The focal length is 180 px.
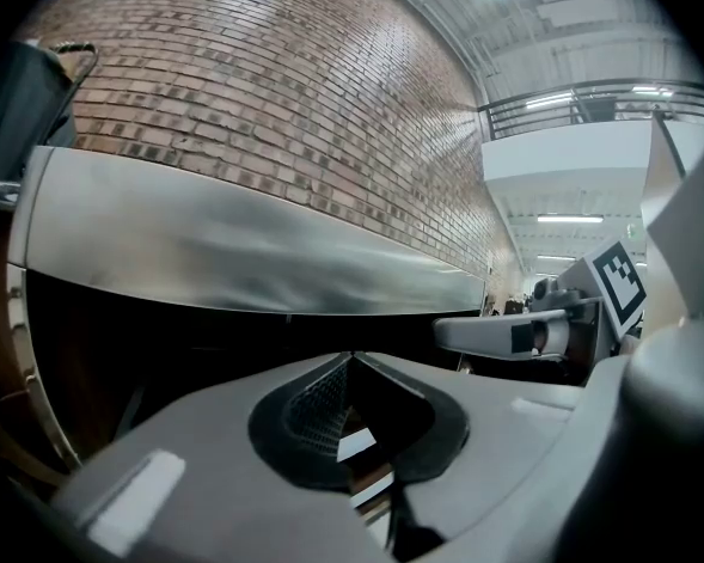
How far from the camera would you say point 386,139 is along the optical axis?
813mm

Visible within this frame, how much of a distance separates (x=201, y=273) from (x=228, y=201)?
0.047 m

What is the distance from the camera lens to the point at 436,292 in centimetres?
25.9

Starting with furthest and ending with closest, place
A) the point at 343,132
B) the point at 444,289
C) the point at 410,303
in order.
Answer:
the point at 343,132
the point at 444,289
the point at 410,303

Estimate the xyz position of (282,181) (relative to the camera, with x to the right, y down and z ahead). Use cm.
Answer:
(-24.8, -35.7, 56.4)

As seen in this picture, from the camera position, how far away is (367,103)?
27.74 inches

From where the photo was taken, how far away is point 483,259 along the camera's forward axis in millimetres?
1961

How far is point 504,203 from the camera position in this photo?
2.314 m

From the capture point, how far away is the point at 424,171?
104.0 cm

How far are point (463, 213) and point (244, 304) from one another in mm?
1861

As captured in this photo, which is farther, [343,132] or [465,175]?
[465,175]

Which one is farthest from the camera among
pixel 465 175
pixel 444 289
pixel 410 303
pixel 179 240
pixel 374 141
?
pixel 465 175

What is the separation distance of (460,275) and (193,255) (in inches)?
14.81

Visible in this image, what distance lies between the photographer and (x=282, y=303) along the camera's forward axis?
0.125 metres

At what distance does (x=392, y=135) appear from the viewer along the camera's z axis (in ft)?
2.731

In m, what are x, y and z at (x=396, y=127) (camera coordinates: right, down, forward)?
(0.269, -0.909, 0.843)

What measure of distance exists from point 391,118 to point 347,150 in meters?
0.459

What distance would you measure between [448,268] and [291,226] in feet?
0.837

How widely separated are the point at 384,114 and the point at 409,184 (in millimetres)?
444

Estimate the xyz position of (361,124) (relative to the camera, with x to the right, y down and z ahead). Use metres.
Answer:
(0.051, -0.770, 0.707)

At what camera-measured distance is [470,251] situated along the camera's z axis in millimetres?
1644

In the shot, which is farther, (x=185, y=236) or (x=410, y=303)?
(x=410, y=303)

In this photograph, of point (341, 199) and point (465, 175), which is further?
point (465, 175)
